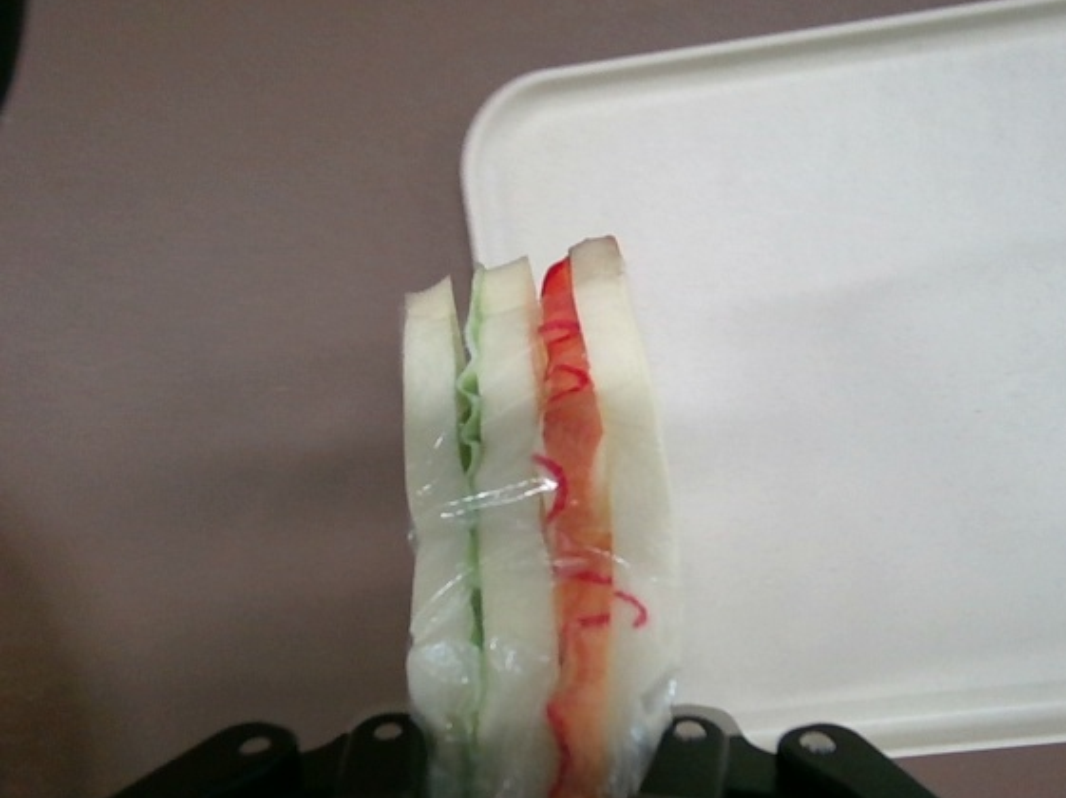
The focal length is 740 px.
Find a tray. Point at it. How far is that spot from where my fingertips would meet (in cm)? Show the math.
Where the fingertips would meet: at (558, 671), depth ~ 16.3 cm
Tray: at (918, 240), depth ~ 26.4 cm
Ahead = object depth - fingertip depth = 26.4 - 16.3 = 10.1 cm
Right of the fingertips ~ 12.2 cm
Down from the fingertips ~ -12.3 cm
Straight-line distance = sqrt(ahead**2 + right**2 + down**2) = sqrt(10.1**2 + 12.2**2 + (-12.3)**2) = 20.1 cm
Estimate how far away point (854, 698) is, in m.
0.291
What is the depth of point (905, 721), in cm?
29.1
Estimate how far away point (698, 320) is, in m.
0.272
